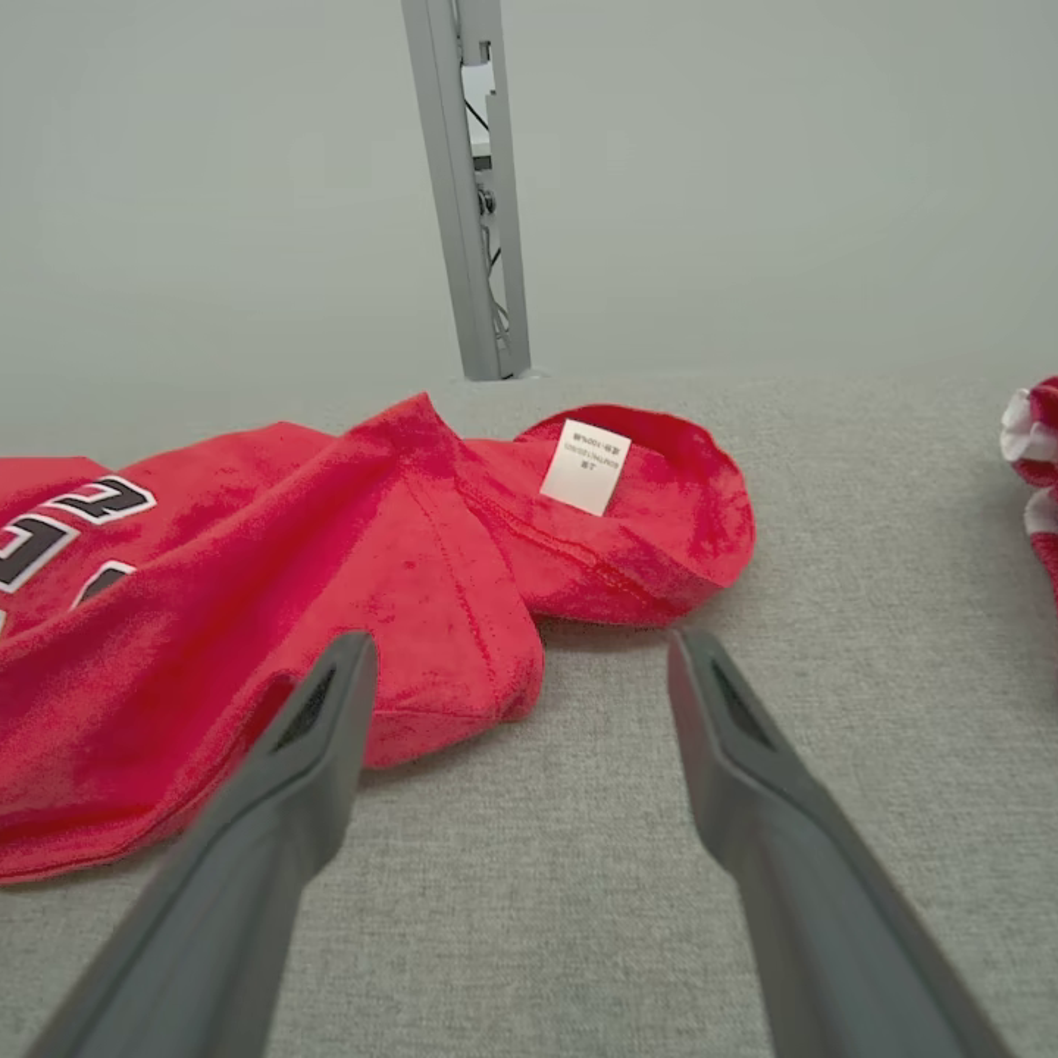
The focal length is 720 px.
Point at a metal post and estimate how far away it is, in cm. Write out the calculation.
Position in the image: (463, 193)
Opposite edges: (434, 192), (515, 182)
Span in pixels = sqrt((515 - 434)^2 + (192 - 182)^2) = 82 px
Actual span: about 7.0 cm
Distance from the camera = focal length * actual span / span in pixels = 720 * 7.0 / 82 = 61.5 cm
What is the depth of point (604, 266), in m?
0.64
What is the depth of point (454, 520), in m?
0.23
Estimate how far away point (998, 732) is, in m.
0.20
